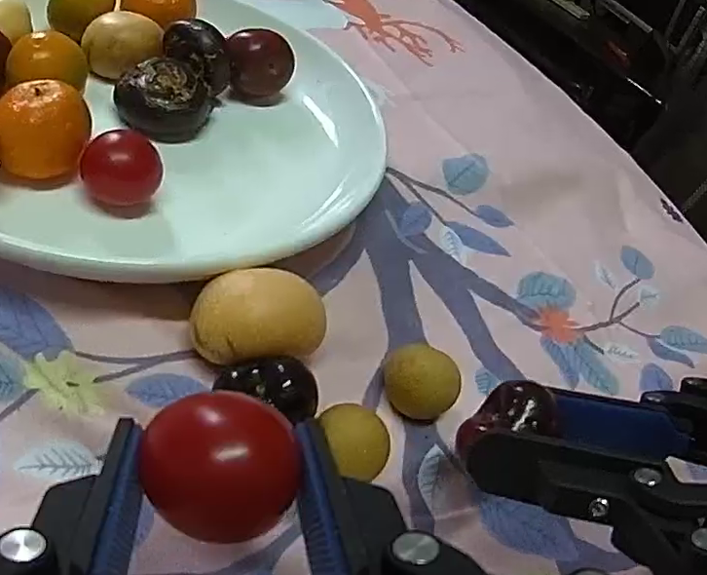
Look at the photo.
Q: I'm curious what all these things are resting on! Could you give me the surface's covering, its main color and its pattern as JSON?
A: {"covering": "tablecloth", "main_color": "pink", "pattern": "branches and leaves"}
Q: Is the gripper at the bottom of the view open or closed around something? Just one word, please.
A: Closed
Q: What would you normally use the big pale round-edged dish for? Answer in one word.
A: Serving
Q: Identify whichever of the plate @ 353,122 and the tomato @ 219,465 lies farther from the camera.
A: the plate
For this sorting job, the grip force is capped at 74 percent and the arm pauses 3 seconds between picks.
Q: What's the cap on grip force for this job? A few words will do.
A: 74 percent
